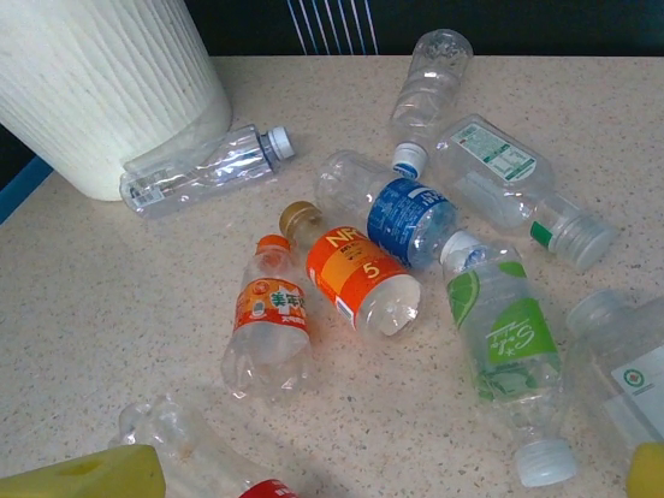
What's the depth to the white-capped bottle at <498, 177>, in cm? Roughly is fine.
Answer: 37 centimeters.
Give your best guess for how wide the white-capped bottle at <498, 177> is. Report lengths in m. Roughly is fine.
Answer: 0.07 meters.
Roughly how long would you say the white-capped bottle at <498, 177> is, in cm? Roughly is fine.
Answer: 16 centimeters.
